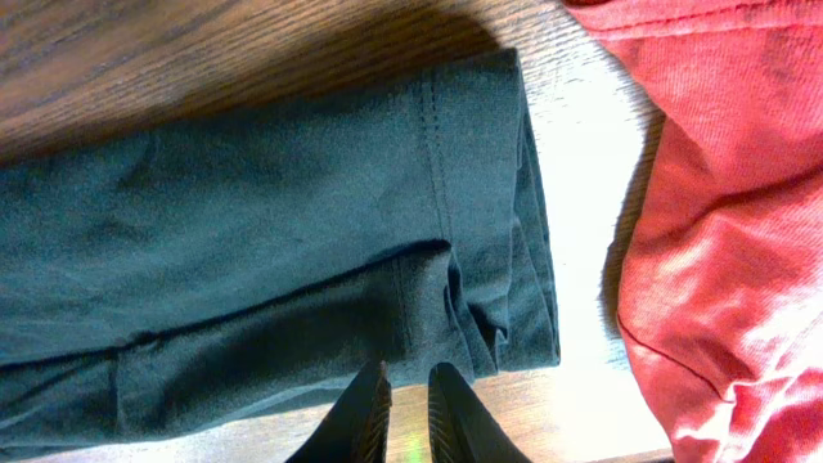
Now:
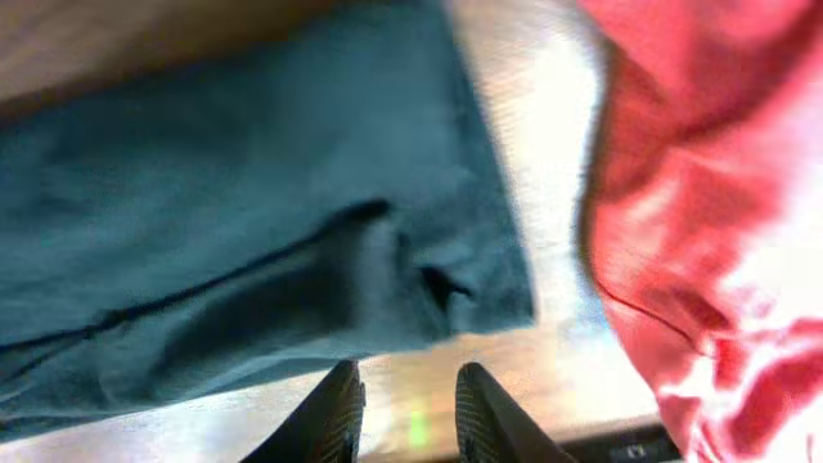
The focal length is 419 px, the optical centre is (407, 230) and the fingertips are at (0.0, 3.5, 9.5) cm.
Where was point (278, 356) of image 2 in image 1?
[313, 386]
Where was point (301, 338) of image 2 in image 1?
[348, 368]
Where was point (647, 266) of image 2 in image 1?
[674, 315]
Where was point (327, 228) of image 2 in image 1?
[380, 262]
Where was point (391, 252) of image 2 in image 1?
[445, 287]
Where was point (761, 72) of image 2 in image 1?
[808, 158]
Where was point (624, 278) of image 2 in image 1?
[650, 325]
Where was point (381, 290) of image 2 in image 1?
[435, 323]
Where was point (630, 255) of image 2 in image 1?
[659, 304]
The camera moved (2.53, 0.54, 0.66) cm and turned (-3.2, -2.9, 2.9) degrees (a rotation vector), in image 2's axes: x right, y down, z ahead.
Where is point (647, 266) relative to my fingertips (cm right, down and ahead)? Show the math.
Same point in image 1: (674, 315)
Lens distortion: small
Without the rotation = (674, 315) rotated by (3.2, 2.9, -2.9) degrees = (706, 279)
Parallax in x = 706 − 647 = 59 px
Pixels from centre = 706 − 407 = 299 px
Depth = (focal length × move right − pixels from centre × move ahead) / parallax = (419 × 2.53 − 299 × 0.66) / 59 = (1060.07 − 197.34) / 59 = 862.73 / 59 = 14.6 cm
Right of the camera = (x − centre x) × depth / focal length = (647 − 407) × 14.6 / 419 = 8.4 cm
Down from the camera = (y − centre y) × depth / focal length = (266 − 230) × 14.6 / 419 = 1.3 cm
Offset = (right, down, depth) − fingertips = (8.4, 1.3, 14.6) − (0.0, 3.5, 9.5) = (8.4, -2.2, 5.1) cm
Between the fingers? no
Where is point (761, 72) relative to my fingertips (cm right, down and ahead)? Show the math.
Same point in image 1: (808, 158)
Lens distortion: small
Without the rotation = (808, 158) rotated by (3.2, 2.9, -2.9) degrees = (851, 107)
Parallax in x = 851 − 761 = 90 px
Pixels from centre = 851 − 407 = 444 px
Depth = (focal length × move right − pixels from centre × move ahead) / parallax = (419 × 2.53 − 444 × 0.66) / 90 = (1060.07 − 293.04) / 90 = 767.03 / 90 = 8.5 cm
Right of the camera = (x − centre x) × depth / focal length = (761 − 407) × 8.5 / 419 = 7.2 cm
Down from the camera = (y − centre y) × depth / focal length = (72 − 230) × 8.5 / 419 = -3.2 cm
Offset = (right, down, depth) − fingertips = (7.2, -3.2, 8.5) − (0.0, 3.5, 9.5) = (7.2, -6.7, -1.0) cm
Between the fingers? no
